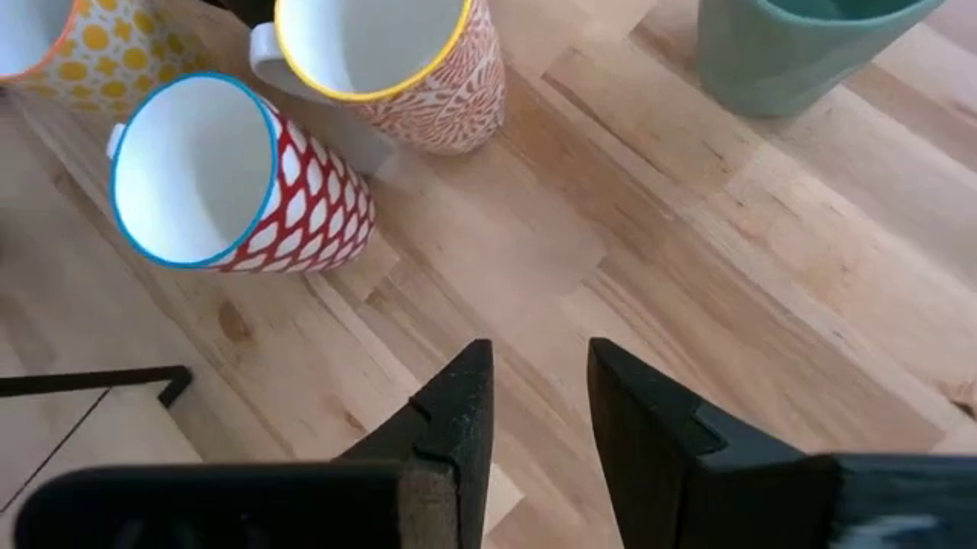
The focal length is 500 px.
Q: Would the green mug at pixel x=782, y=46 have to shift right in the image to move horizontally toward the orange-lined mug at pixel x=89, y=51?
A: no
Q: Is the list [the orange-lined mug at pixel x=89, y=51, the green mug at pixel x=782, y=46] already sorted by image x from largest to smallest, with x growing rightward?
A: no
